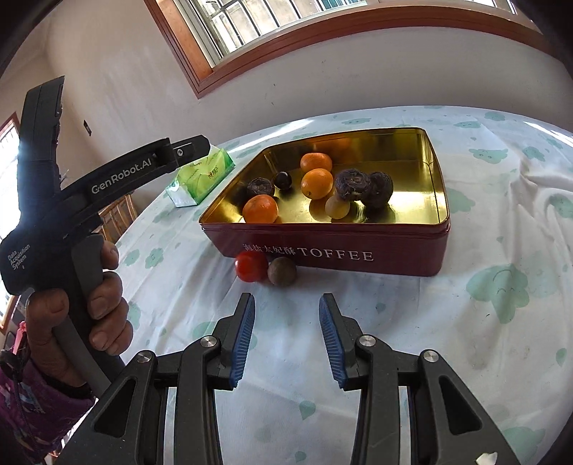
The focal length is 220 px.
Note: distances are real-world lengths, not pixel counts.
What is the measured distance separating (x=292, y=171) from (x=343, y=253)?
211 mm

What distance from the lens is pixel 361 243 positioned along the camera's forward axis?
5.63 inches

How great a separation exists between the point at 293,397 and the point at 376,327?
7.3cm

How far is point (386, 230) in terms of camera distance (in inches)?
4.99

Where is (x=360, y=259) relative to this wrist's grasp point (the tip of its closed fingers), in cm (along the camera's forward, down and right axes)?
(2.7, -2.5, 5.4)

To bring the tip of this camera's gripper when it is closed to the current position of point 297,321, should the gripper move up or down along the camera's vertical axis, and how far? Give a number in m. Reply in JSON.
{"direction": "down", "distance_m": 0.022}

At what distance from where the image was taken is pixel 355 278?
166 millimetres

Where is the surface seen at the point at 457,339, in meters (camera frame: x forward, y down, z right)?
(0.098, 0.061, 0.109)

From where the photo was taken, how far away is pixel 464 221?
153mm

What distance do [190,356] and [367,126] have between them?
45.7 centimetres

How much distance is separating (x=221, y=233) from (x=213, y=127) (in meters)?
0.86

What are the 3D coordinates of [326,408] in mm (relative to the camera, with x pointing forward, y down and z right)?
(106, 101, 25)

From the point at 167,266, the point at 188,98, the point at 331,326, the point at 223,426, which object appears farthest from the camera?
the point at 188,98

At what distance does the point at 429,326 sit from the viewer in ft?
0.38

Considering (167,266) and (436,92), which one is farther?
(436,92)

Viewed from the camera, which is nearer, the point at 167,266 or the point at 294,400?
the point at 294,400

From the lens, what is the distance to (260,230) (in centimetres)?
17.8

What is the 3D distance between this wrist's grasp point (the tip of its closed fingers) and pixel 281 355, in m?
0.05

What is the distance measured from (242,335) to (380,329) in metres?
0.09

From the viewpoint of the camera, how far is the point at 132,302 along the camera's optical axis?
0.26 meters

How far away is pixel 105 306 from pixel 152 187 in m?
1.90

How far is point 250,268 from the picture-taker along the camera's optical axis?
19.2 centimetres

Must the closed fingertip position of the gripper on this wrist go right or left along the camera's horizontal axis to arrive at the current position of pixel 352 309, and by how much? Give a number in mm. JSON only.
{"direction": "right", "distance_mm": 47}

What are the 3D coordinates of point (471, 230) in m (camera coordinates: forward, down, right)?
(0.144, -0.012, 0.166)

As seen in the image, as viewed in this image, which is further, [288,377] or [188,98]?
[188,98]

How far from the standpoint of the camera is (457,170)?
199 millimetres

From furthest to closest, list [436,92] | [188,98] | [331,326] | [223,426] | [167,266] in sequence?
1. [188,98]
2. [436,92]
3. [167,266]
4. [223,426]
5. [331,326]
